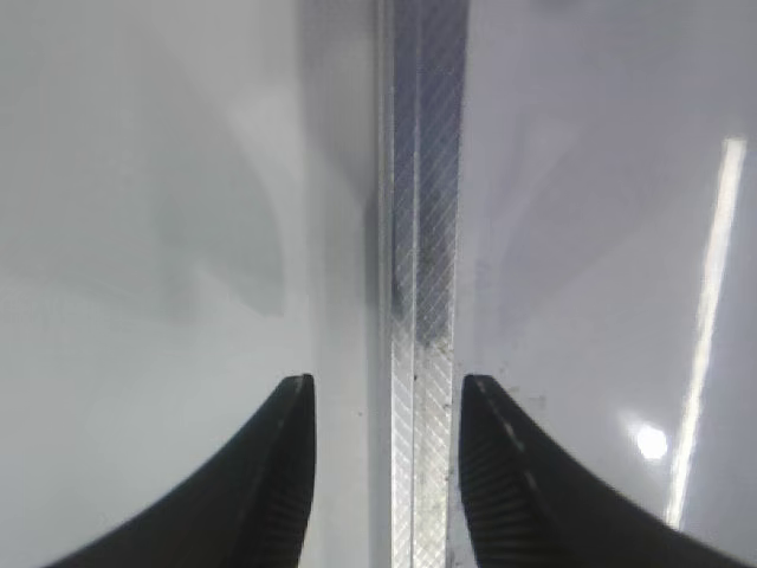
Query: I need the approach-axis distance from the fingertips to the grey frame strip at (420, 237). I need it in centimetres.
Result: 4.1 cm
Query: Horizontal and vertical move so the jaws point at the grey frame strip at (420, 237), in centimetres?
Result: right by 0.8 cm, up by 3.0 cm
